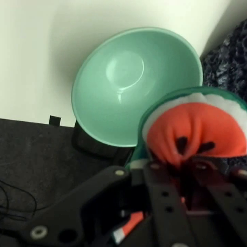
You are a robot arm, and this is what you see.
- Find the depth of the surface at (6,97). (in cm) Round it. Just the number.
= 37
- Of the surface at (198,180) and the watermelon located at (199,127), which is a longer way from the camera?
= watermelon located at (199,127)
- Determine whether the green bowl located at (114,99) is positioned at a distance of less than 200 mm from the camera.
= No
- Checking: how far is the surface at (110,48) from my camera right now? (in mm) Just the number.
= 339
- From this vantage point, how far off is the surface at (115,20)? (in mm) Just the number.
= 343
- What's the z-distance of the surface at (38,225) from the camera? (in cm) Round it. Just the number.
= 9
